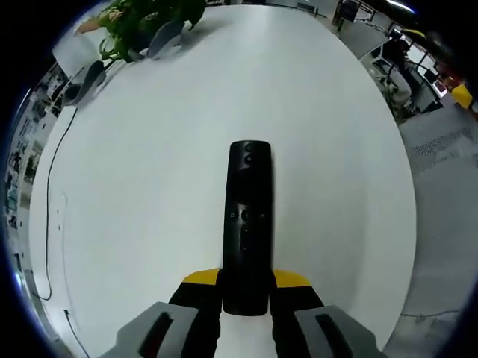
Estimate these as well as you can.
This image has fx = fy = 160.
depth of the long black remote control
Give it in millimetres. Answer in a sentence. The camera sees the long black remote control at a depth of 98 millimeters.
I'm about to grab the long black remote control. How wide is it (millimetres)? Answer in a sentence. The long black remote control is approximately 35 millimeters in width.
